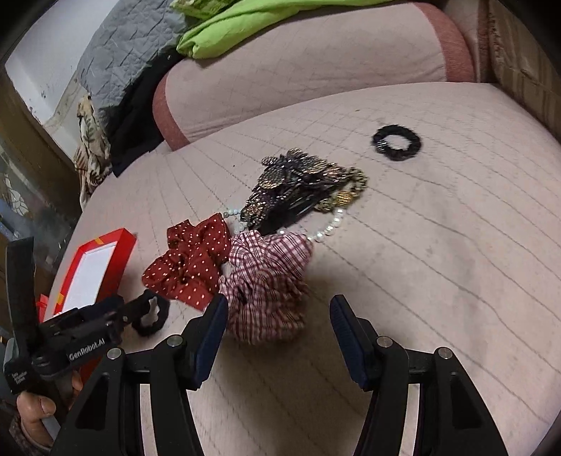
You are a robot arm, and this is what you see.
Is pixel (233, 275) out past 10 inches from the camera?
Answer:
No.
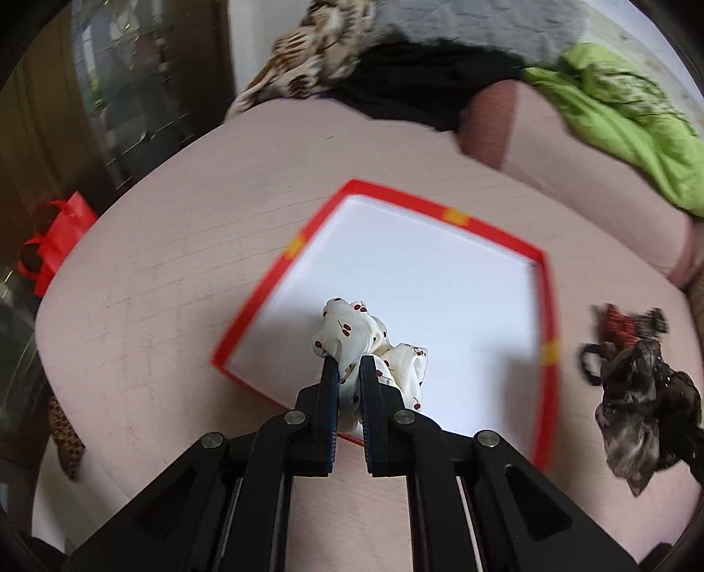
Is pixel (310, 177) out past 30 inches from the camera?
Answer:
No.
